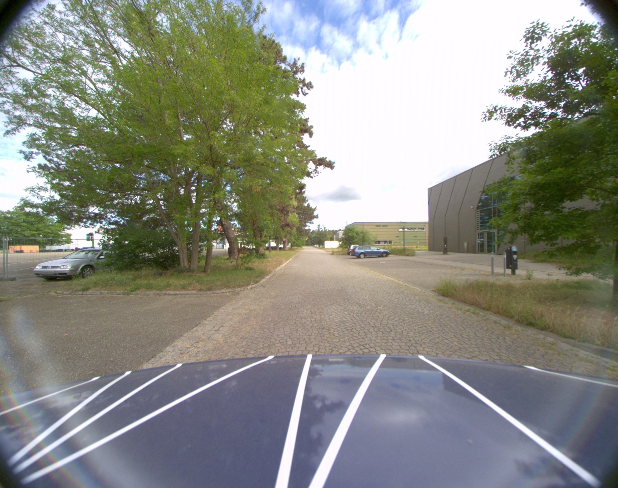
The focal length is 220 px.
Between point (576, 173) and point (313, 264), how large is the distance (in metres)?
15.2

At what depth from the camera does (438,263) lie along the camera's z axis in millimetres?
16884

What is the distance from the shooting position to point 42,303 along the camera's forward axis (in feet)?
22.0

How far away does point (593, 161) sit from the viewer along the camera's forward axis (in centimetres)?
428

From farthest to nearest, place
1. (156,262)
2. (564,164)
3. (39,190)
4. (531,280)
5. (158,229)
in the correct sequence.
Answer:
(158,229), (156,262), (531,280), (39,190), (564,164)

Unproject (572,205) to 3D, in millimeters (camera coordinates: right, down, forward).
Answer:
(6799, -1044, 5621)

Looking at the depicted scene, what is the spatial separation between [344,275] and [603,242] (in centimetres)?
845

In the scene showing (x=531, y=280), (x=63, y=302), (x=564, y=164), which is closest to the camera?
(x=564, y=164)

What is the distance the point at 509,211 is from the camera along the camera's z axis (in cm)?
583

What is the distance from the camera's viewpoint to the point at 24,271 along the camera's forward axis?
14.8 meters

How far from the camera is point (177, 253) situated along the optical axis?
37.5 ft

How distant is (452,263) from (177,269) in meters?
18.1

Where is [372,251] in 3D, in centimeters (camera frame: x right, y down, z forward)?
(725, 59, 2517)

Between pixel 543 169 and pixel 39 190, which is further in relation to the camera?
pixel 39 190

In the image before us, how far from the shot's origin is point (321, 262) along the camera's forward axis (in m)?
20.0

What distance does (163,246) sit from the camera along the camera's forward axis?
9531mm

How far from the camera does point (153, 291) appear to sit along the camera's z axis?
720cm

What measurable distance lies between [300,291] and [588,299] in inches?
317

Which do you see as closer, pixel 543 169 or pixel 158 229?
pixel 543 169

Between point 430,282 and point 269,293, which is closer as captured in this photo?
point 269,293

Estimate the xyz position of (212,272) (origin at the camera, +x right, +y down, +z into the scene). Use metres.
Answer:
(-5.41, 1.47, 12.04)

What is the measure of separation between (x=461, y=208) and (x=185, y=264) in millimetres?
30538

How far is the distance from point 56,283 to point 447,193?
37141 mm
